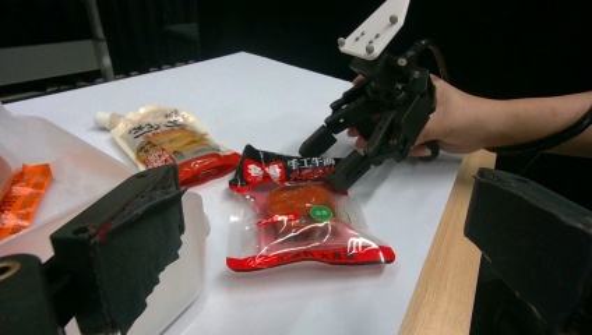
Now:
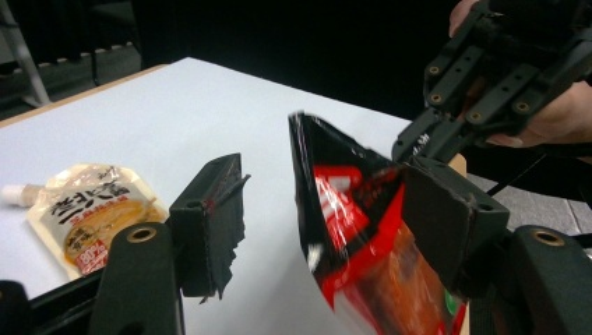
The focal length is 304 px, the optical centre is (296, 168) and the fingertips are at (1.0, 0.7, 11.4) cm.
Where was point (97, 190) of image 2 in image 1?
[162, 123]
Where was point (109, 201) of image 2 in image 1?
[172, 128]
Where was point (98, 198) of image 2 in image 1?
[163, 126]
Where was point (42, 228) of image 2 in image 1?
[121, 140]
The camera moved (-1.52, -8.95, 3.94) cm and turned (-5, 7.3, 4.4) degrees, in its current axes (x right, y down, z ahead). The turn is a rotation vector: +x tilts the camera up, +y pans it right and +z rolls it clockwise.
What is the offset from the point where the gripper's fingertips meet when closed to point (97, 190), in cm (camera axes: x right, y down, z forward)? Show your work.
Match in image 1: (162, 123)
Lens distortion: small
With the camera's turn undone = (162, 123) rotated by (5, -7.3, -4.4) degrees = (106, 104)
Shift in y = 104 - 190 = -86 px
Pixels from centre = 104 - 168 = -64 px
Depth = (focal length × move down - pixels from centre × move ahead) / shift = (304 × (-8.95) - (-64) × 3.94) / (-86) = (-2720.8 - (-252.16)) / (-86) = -2468.64 / (-86) = 28.7 cm
Right of the camera ≈ -19.0 cm
Down from the camera ≈ 2.1 cm
Offset = (right, down, depth) - fingertips = (-19.0, 2.1, 28.7) - (1.0, 0.7, 11.4) = (-20.0, 1.4, 17.3) cm
Between the fingers? no
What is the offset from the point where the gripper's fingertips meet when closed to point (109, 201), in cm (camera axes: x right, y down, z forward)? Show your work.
Match in image 1: (172, 128)
Lens distortion: small
With the camera's turn undone = (172, 128) rotated by (5, -7.3, -4.4) degrees = (118, 109)
Shift in y = 109 - 201 = -92 px
Pixels from centre = 109 - 168 = -59 px
Depth = (focal length × move down - pixels from centre × move ahead) / shift = (304 × (-8.95) - (-59) × 3.94) / (-92) = (-2720.8 - (-232.46)) / (-92) = -2488.34 / (-92) = 27.0 cm
Right of the camera = (x - centre x) × depth / focal length = (109 - 296) × 27.0 / 304 = -16.6 cm
Down from the camera = (y - centre y) × depth / focal length = (201 - 168) × 27.0 / 304 = 2.9 cm
Offset = (right, down, depth) - fingertips = (-16.6, 2.9, 27.0) - (1.0, 0.7, 11.4) = (-17.6, 2.2, 15.6) cm
Between the fingers? no
